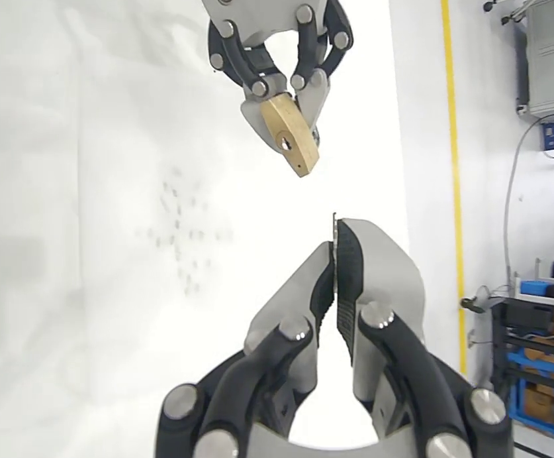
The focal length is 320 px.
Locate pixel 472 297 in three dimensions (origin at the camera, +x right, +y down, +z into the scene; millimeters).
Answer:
(1457, 509, 2193)

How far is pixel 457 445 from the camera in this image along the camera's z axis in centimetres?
5.3

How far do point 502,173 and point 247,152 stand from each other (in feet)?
9.32

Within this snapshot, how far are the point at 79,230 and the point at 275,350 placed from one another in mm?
258

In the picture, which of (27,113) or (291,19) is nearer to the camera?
(291,19)

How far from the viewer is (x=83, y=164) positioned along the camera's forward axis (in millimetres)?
282

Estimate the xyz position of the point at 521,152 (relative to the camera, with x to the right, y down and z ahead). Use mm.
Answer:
(2227, -701, 2659)

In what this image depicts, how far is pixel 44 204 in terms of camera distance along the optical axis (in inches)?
10.61

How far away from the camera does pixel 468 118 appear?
213.2 cm

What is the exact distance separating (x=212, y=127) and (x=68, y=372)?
0.840ft

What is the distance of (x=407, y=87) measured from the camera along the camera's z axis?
1758 mm

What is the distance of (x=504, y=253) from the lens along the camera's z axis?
8.150ft

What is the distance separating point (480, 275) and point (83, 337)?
8.650 feet

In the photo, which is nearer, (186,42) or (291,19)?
(291,19)

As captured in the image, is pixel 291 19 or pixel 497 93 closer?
pixel 291 19

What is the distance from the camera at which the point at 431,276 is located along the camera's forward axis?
6.248 feet

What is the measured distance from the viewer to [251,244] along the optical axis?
1.192ft
